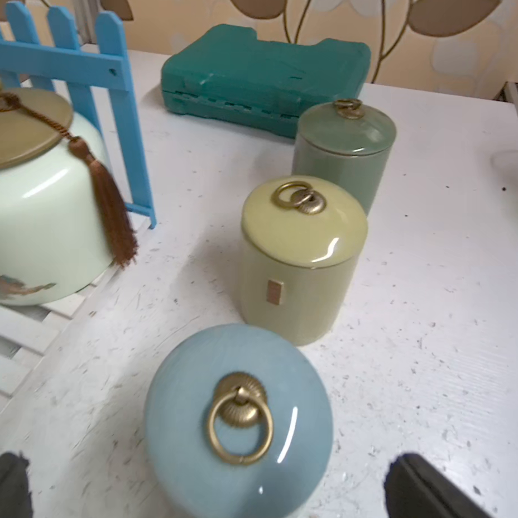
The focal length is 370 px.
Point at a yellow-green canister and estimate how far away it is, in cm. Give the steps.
Pixel: (303, 218)
Endpoints: (243, 238), (351, 277)
Apparent span = √((351 - 243)² + (277 - 238)²) = 115 px
Real span ≈ 6.9 cm
Depth = focal length · real span / apparent span = 370 · 6.9 / 115 = 22.2 cm
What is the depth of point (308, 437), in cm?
14.6
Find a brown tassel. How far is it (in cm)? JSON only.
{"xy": [1, 102], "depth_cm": 24.0}
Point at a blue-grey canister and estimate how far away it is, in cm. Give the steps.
Pixel: (236, 402)
Endpoints: (161, 485), (321, 383)
Apparent span = √((321 - 161)² + (485 - 383)²) = 190 px
Real span ≈ 7.5 cm
Depth = focal length · real span / apparent span = 370 · 7.5 / 190 = 14.6 cm
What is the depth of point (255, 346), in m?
0.170
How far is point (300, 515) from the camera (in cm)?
20.4
